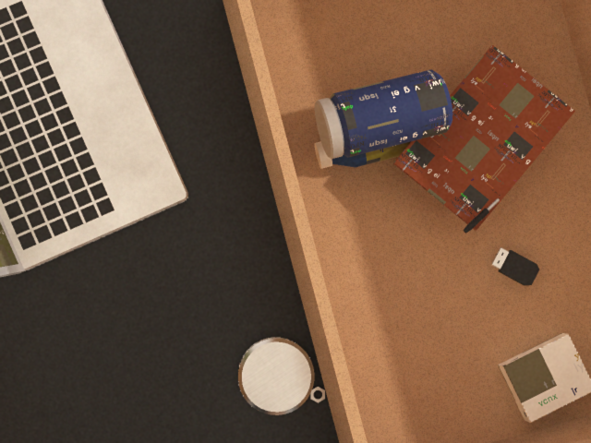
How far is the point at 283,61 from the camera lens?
1.20 metres

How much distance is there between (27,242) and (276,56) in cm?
35.5

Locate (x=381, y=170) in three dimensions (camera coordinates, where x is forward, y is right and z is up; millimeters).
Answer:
(1195, 100, 60)

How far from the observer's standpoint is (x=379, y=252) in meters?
1.19

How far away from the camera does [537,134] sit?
1137 millimetres

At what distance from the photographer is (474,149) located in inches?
44.84

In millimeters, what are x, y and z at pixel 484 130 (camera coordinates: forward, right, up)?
(1140, 209, 101)

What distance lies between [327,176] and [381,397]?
26.1 centimetres

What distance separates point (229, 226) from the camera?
1183 millimetres

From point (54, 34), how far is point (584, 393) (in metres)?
0.73

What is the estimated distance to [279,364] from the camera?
1.14m

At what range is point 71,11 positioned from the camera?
1178 mm

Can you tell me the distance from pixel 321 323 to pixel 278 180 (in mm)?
167

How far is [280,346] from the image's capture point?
114.2 centimetres
